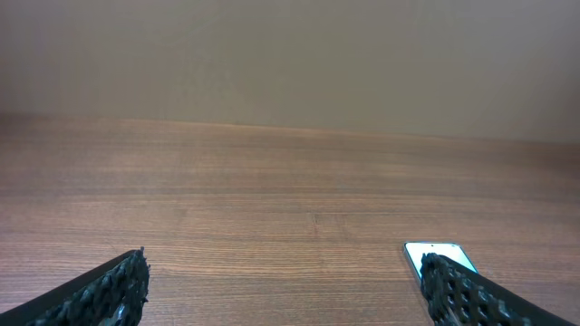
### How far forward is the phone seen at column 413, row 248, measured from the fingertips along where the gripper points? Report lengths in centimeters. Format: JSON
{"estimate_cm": 19.4}

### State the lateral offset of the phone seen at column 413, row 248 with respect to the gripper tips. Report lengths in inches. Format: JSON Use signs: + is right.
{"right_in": 5.7}

